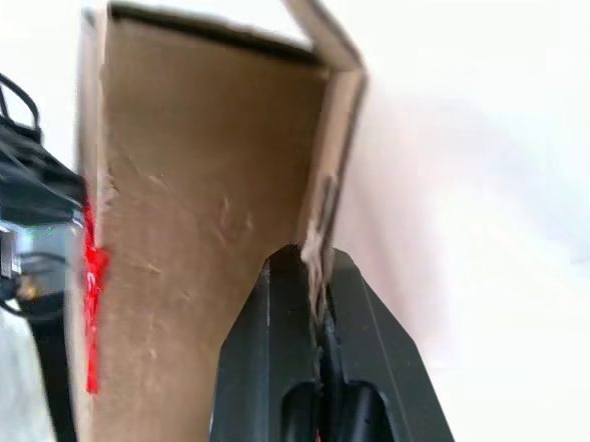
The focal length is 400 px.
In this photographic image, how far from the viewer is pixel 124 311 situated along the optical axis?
97 millimetres

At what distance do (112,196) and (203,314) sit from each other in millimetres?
40

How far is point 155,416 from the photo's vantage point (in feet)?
0.36

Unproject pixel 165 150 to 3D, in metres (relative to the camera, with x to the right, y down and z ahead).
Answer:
(-0.028, -0.015, 0.086)

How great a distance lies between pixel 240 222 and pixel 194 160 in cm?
2.0

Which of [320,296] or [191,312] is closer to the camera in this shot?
[320,296]

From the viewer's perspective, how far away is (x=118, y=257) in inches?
3.61

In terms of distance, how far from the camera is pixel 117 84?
7.8cm

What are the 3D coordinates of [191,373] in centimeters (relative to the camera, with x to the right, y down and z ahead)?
(-2.9, 4.3, 11.0)

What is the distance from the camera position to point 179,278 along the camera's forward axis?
99 millimetres

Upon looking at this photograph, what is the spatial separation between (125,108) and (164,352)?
0.208ft

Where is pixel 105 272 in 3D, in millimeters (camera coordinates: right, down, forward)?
(-45, 12, 92)

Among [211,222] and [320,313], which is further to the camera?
[211,222]

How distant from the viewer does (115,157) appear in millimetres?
84

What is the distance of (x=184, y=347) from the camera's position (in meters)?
0.11

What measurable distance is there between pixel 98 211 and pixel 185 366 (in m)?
0.05

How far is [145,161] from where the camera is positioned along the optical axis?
86 millimetres

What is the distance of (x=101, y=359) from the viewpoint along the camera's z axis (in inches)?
3.97

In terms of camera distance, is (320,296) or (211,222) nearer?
(320,296)

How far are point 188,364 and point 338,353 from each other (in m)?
0.06
